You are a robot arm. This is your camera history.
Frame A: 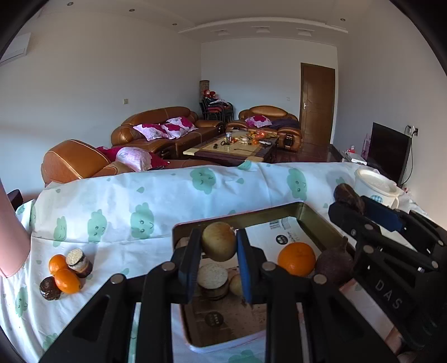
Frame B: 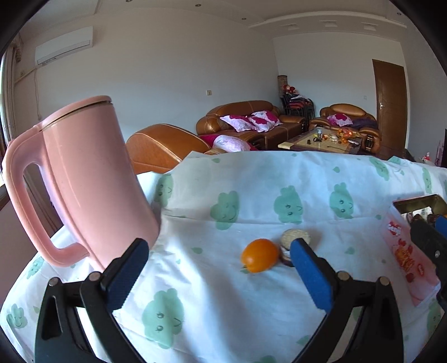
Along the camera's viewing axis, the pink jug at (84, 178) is 5.5 in out.
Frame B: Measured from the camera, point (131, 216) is 7.9 in away.
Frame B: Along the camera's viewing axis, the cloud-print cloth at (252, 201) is 10.0 in out.
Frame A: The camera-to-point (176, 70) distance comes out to 118.3 in.
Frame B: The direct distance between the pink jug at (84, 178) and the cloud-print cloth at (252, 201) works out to 8.9 in.
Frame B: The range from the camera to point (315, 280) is 2.7 in.
